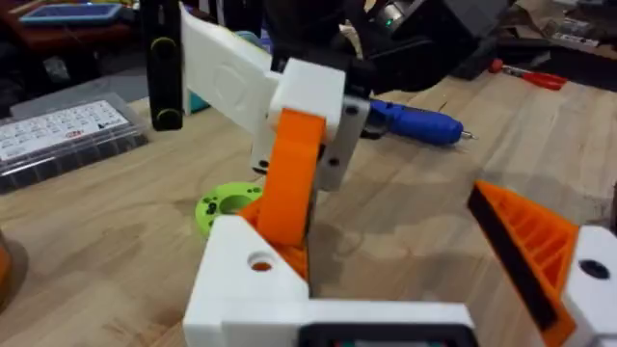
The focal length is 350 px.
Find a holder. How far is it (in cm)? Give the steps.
Pixel: (224, 204)
Opposite edges: (196, 222), (250, 182)
Size in the image = sqrt((250 - 196)^2 + (222 - 182)^2) = 67 px
True size: about 8.0 cm
Depth = focal length * true size / size in the image = 350 * 8.0 / 67 = 41.8 cm
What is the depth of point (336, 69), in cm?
19.3
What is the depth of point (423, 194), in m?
0.457
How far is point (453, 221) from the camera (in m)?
0.420
